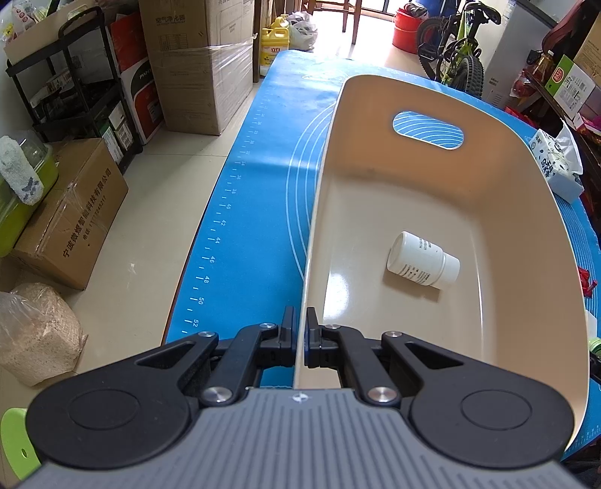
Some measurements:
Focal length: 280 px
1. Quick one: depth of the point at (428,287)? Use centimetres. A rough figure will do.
It's roughly 24 cm from the lens.
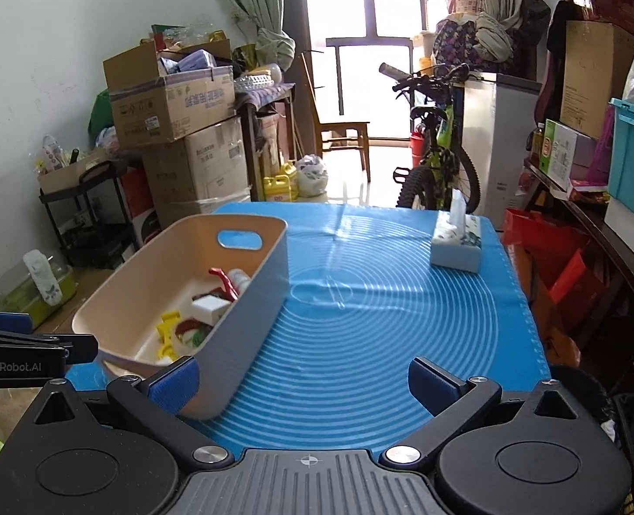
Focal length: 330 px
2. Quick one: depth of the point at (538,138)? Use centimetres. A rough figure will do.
It's roughly 103 cm from the lens.
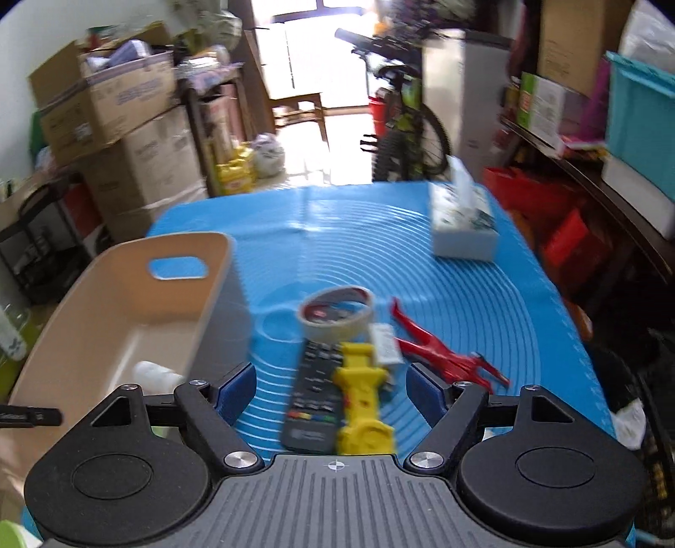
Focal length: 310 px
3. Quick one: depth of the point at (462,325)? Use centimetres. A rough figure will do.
It's roughly 33 cm from the lens.
